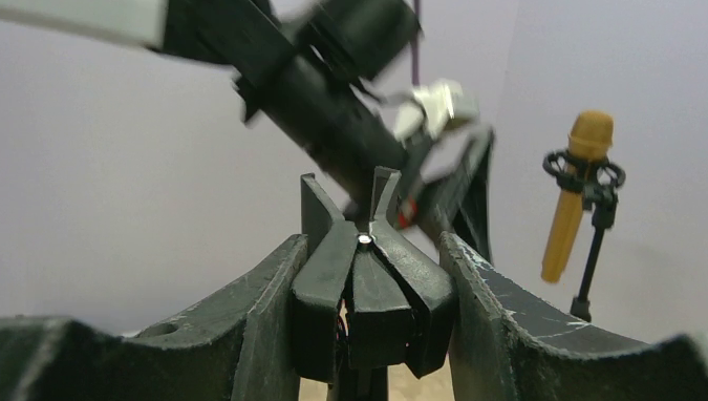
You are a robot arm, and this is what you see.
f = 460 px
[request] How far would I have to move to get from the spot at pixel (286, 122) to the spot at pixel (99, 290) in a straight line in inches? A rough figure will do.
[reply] 20
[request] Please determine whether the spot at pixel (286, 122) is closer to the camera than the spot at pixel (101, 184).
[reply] Yes
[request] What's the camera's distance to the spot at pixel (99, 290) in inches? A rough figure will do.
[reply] 26
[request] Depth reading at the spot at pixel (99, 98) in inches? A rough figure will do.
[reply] 23
